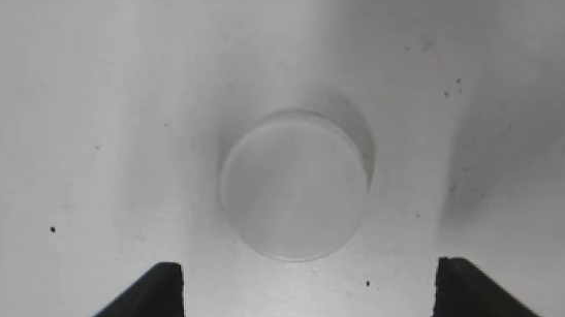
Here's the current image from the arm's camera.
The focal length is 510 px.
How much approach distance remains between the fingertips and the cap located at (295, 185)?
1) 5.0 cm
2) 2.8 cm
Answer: 2)
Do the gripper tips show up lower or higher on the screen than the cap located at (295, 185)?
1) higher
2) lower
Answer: 2)
